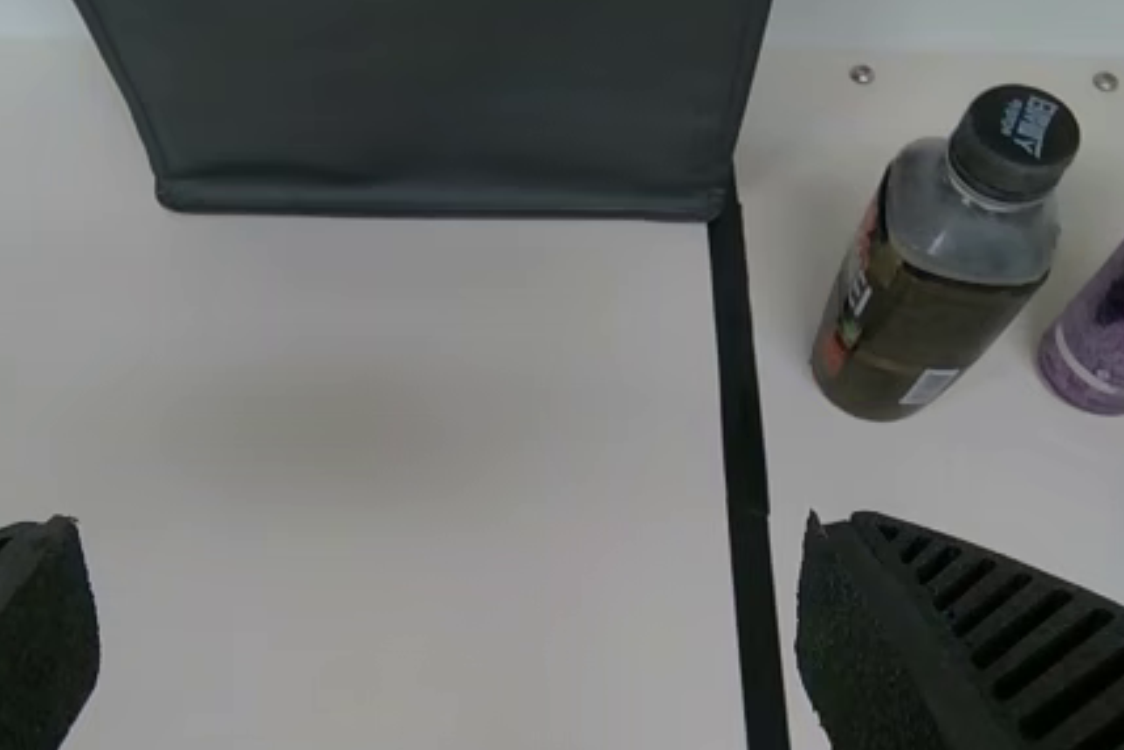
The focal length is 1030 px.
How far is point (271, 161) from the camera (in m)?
0.51
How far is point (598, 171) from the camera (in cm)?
51.2
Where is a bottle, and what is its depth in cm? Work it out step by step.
Position in the image: (952, 250)
Opposite edges: (866, 216), (1033, 291)
Apparent span = sqrt((1033 - 866)**2 + (291 - 216)**2) = 183 px
Real span ~ 6.9 cm
Distance from the camera = focal length * real span / apparent span = 1030 * 6.9 / 183 = 38.8 cm
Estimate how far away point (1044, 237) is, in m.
0.38
